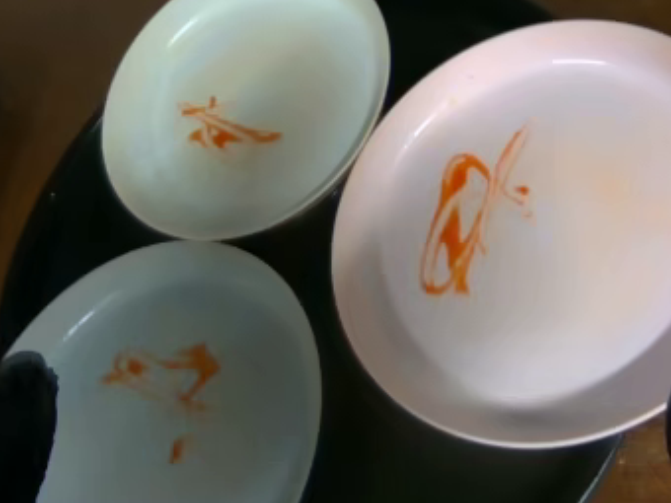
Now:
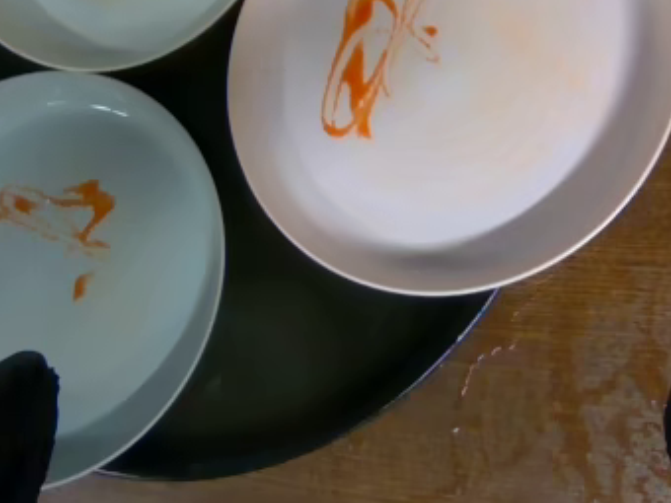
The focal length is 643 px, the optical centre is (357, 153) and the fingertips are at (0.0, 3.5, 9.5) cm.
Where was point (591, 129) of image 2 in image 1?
out of view
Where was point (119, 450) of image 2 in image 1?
out of view
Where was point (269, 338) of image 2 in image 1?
out of view
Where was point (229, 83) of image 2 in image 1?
[334, 246]
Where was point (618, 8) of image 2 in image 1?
out of view
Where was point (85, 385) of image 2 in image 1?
out of view
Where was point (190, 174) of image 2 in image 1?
[294, 337]
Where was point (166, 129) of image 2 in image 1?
[275, 293]
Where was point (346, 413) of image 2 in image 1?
out of view
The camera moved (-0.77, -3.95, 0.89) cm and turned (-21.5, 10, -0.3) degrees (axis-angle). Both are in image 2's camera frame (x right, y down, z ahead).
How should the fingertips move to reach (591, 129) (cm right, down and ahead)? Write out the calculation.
Same point in image 1: out of view, so can't triangulate
Depth by eye ≈ 24.6 cm
Right of the camera = (x - centre x) * depth / focal length = (591 - 357) * 24.6 / 643 = 9.0 cm
Down from the camera = (y - centre y) * depth / focal length = (129 - 153) * 24.6 / 643 = -0.9 cm
Offset = (right, down, depth) - fingertips = (9.0, -0.9, 24.6) - (0.0, 3.5, 9.5) = (9.0, -4.4, 15.1) cm
Is that point where the fingertips would close? no
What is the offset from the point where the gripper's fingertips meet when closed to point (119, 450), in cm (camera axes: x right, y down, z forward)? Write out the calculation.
Same point in image 1: out of view, so can't triangulate
Depth by eye ≈ 26.5 cm
Right of the camera ≈ -9.9 cm
Down from the camera ≈ 12.4 cm
Offset = (right, down, depth) - fingertips = (-9.9, 12.4, 26.5) - (0.0, 3.5, 9.5) = (-9.9, 8.9, 17.0) cm
Is that point where the fingertips would close? no
